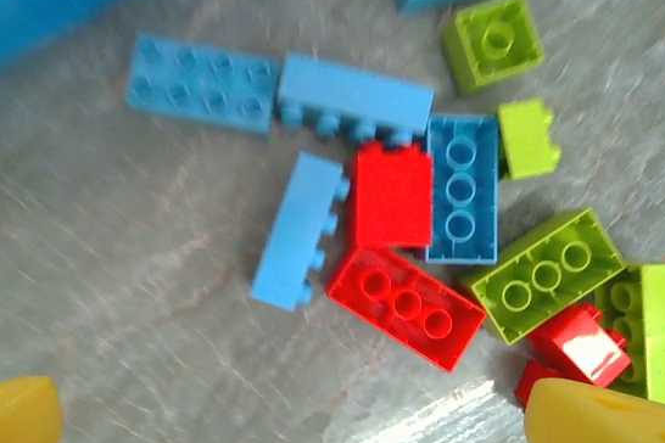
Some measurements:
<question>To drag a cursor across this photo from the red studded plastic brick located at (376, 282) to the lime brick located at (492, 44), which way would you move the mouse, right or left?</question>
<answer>right</answer>
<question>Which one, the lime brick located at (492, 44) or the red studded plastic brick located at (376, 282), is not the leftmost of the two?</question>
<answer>the lime brick</answer>
